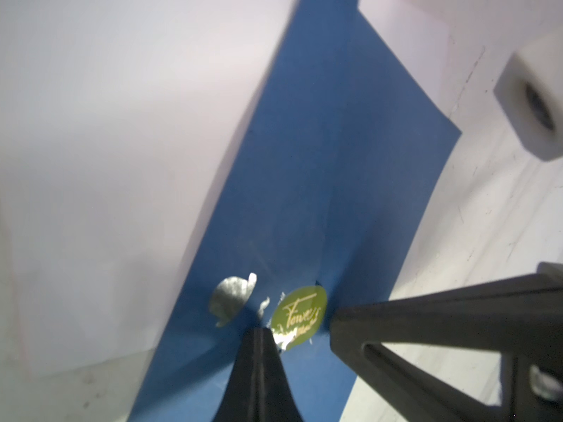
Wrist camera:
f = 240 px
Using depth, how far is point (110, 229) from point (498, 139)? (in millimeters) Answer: Approximately 215 millimetres.
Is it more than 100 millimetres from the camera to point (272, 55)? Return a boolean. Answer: False
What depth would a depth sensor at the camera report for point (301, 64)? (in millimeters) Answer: 87 millimetres from the camera.
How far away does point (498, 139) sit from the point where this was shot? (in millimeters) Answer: The camera is 163 millimetres from point (498, 139).
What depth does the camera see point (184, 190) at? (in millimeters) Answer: It's about 74 millimetres away.
